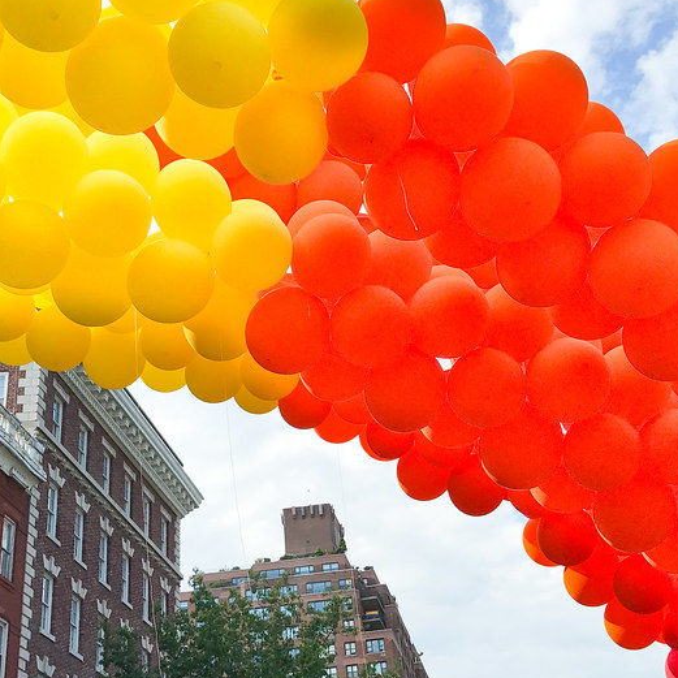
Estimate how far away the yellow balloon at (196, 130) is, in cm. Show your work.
Edges: (158, 122), (233, 146)
Physical span ≈ 29.9 cm
Apparent span = √((233 − 158)² + (146 − 122)²) = 79 px
Focal length ≈ 950 px
Depth = focal length × physical span ÷ apparent span = 950 × 29.9 ÷ 79 = 359.6 cm
